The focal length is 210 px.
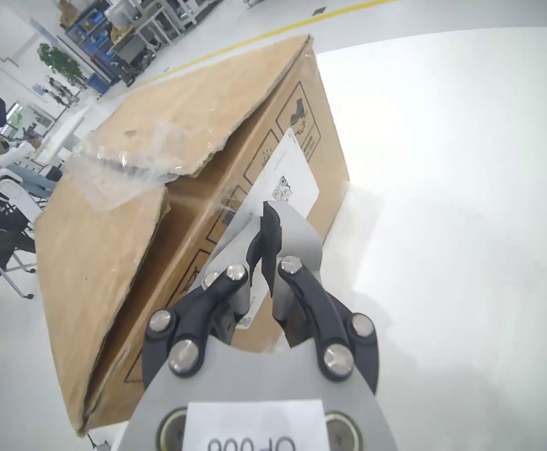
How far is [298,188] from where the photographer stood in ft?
0.53

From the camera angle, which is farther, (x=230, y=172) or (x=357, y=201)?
(x=357, y=201)

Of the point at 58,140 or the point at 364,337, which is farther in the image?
the point at 58,140

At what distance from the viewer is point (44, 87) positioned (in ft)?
13.69

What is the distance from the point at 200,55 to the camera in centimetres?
268.8

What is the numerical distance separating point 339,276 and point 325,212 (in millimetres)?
66

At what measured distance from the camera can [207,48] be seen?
2659 millimetres

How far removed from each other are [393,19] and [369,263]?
6.236ft

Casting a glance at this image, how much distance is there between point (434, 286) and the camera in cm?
16.1

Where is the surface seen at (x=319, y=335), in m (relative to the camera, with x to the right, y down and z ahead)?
(0.017, 0.036, 0.062)

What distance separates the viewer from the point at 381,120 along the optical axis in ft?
0.84

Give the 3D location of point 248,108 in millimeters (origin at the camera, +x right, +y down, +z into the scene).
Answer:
(-9, -62, 113)

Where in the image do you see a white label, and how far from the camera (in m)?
(295, 170), 0.153 m

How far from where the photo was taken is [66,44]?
12.264 feet

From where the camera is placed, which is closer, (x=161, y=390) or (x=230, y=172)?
(x=161, y=390)

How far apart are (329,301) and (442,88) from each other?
0.32 meters

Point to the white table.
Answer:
(448,170)

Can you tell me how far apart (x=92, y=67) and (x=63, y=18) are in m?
0.97

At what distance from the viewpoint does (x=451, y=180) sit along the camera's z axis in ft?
0.61
